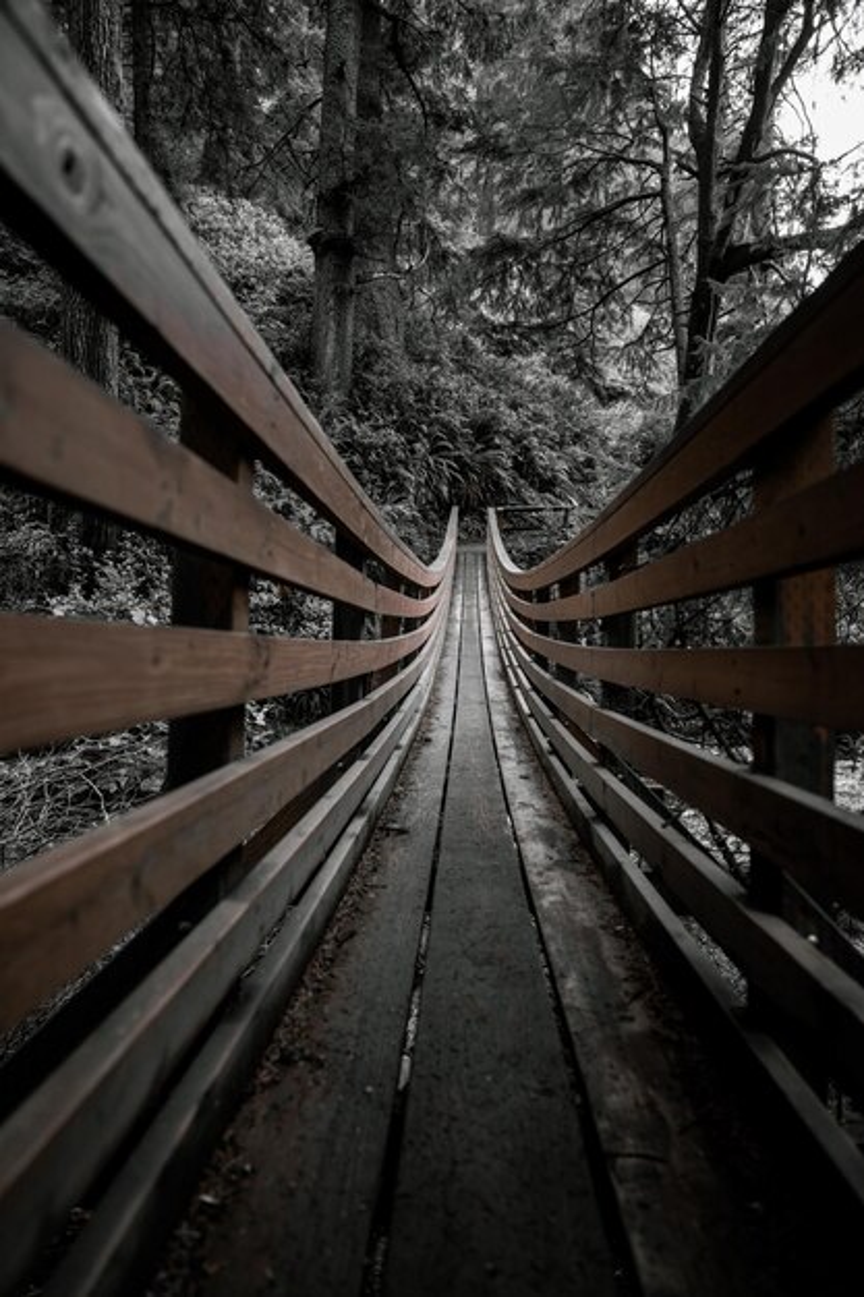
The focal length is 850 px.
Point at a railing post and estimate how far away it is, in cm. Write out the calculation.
Location: (782, 736)
Edges: (800, 431), (813, 1084)
Span in the image = sqrt((813 - 800)^2 + (1084 - 431)^2) = 653 px
Physical span ≈ 105.0 cm
Depth = focal length * physical span / span in the image = 850 * 105.0 / 653 = 136.7 cm
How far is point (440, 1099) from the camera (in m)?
1.390
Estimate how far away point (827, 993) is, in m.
1.127
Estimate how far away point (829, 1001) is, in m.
1.124
